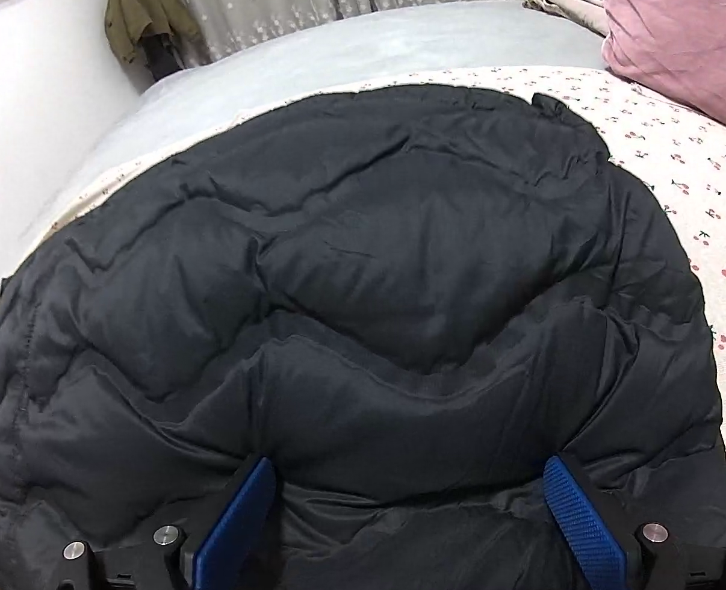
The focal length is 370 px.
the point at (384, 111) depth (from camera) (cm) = 15.8
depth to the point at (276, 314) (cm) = 11.3
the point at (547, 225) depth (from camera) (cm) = 10.1
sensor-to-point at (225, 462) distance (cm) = 10.1
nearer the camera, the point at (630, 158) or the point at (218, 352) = point at (218, 352)
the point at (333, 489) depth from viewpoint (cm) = 9.8
